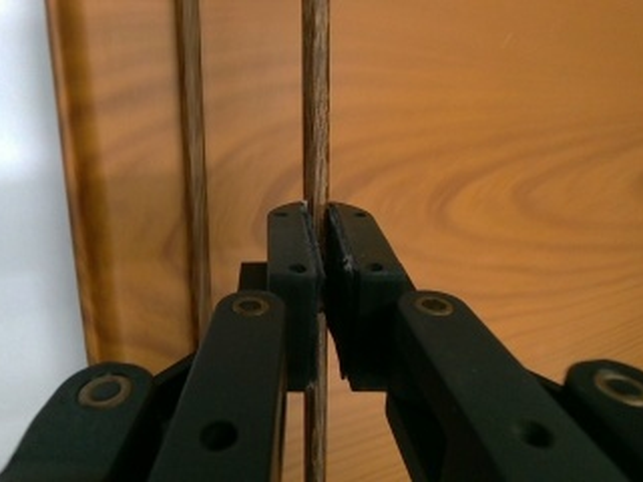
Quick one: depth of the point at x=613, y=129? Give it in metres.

0.232 m.

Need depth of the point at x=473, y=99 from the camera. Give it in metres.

0.184 m.

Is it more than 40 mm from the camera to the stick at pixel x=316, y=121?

Yes.

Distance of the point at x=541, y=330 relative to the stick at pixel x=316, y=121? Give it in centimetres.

16.4 cm.

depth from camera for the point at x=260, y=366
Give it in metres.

0.060 m.

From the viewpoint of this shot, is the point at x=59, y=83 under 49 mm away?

No.

